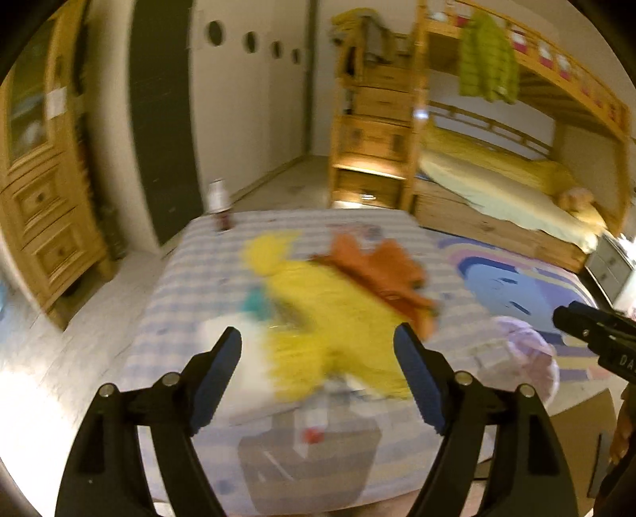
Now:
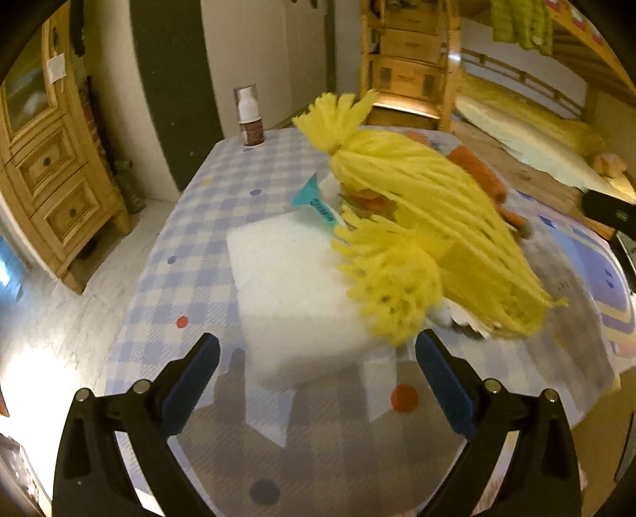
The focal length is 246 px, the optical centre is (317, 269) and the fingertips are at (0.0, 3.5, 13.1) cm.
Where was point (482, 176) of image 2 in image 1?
[402, 267]
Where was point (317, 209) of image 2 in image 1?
[258, 312]
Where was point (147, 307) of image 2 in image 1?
[144, 366]
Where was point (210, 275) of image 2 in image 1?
[189, 348]
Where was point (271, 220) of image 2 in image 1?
[230, 316]
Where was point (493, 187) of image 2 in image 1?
[411, 274]
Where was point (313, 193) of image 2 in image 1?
[259, 297]
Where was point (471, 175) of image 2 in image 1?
[383, 277]
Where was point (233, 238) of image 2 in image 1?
[205, 325]
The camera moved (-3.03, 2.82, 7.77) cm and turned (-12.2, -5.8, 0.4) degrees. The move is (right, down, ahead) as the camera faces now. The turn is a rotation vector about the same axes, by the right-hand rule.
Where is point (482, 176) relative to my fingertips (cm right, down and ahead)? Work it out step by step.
In image 1: (402, 267)
Lens distortion: too large to triangulate
Depth by eye ≈ 18.4 cm
Right of the camera ≈ 15.9 cm
Down from the camera ≈ -8.9 cm
Offset = (right, down, depth) - fingertips = (15.9, -8.9, 18.4) - (0.0, 3.5, 13.1) = (15.9, -12.4, 5.3) cm
Would the fingertips close on that exact spot? no
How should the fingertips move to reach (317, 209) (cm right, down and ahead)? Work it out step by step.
In image 1: (258, 312)
Lens distortion: small
With the camera's turn undone = (258, 312) rotated by (12.2, 5.8, -0.4) degrees = (285, 259)
Shift in y = 259 - 209 = 50 px
Pixels from centre = 259 - 269 = -10 px
Depth = (focal length × move down - pixels from centre × move ahead) / shift = (246 × 2.82 - (-10) × 7.77) / 50 = (693.72 - (-77.7)) / 50 = 771.42 / 50 = 15.4 cm
Right of the camera = (x - centre x) × depth / focal length = (317 - 317) × 15.4 / 246 = 0.0 cm
Down from the camera = (y - centre y) × depth / focal length = (209 - 269) × 15.4 / 246 = -3.8 cm
Offset = (right, down, depth) - fingertips = (0.0, -3.8, 15.4) - (0.0, 3.5, 13.1) = (0.0, -7.3, 2.3) cm
Would the fingertips close on that exact spot? no
